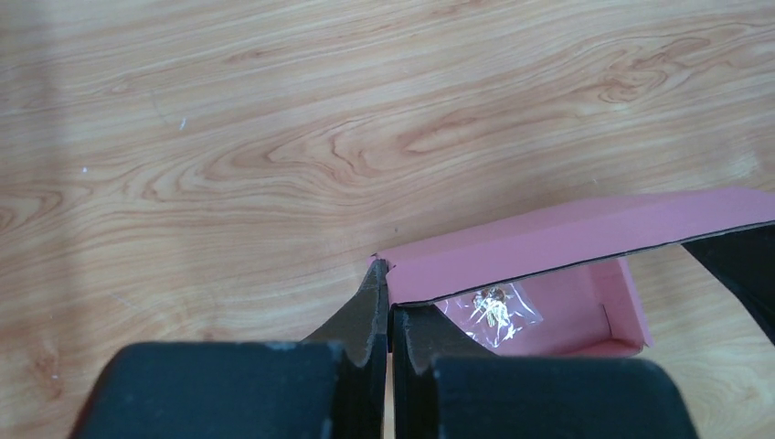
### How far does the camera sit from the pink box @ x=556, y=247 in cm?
11.6

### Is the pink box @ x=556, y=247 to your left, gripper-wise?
No.

